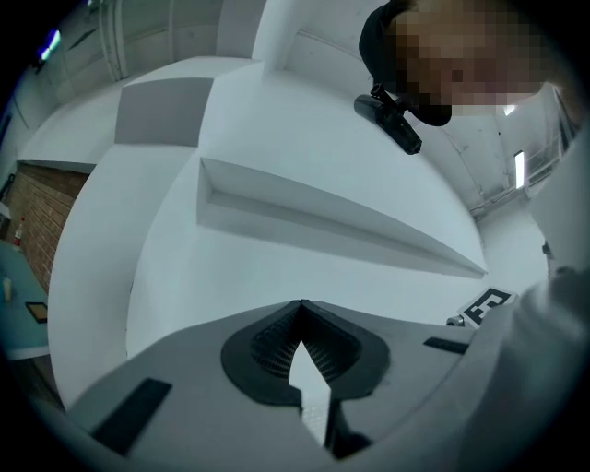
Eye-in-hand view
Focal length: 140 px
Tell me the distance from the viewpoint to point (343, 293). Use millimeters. 467 mm
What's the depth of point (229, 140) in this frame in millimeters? 353 mm
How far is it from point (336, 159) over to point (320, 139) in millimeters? 117 mm
